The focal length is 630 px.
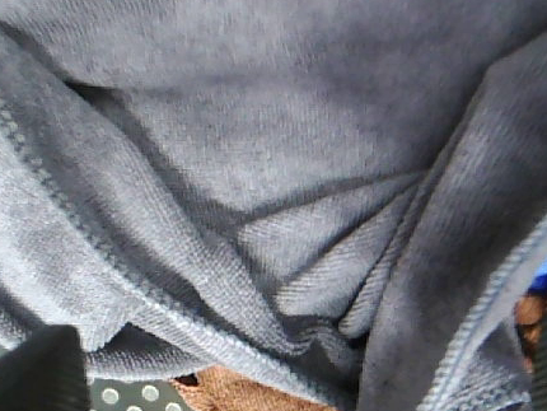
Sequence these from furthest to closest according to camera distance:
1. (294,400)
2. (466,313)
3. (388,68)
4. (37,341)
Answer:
(294,400), (388,68), (466,313), (37,341)

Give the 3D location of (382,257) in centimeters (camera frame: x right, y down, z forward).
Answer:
(3.1, 1.5, 17.6)

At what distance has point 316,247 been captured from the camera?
18.7cm

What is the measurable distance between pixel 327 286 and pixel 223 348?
0.113 ft

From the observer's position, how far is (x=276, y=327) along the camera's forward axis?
182 millimetres

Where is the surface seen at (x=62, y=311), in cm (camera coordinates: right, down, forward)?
(-6.4, 3.2, 19.6)

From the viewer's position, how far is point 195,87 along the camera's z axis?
197mm

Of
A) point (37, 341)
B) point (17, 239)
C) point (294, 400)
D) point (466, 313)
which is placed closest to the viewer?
point (37, 341)

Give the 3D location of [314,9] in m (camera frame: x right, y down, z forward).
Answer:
(0.011, -0.054, 0.171)

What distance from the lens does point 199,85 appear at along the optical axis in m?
0.196

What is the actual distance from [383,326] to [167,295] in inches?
2.36

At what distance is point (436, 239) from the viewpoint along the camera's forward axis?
155 millimetres

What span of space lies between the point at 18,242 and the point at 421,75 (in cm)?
12.6

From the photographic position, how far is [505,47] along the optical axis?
154mm

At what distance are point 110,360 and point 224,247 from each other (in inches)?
2.34

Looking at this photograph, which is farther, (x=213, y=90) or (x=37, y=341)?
(x=213, y=90)

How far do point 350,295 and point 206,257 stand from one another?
44 millimetres

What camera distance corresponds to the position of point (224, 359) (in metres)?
0.183

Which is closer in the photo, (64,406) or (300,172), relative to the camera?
(64,406)

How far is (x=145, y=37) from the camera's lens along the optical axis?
19.3 cm

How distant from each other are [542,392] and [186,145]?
0.419 ft

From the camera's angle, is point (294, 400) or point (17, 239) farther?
point (294, 400)

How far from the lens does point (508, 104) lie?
0.476 feet
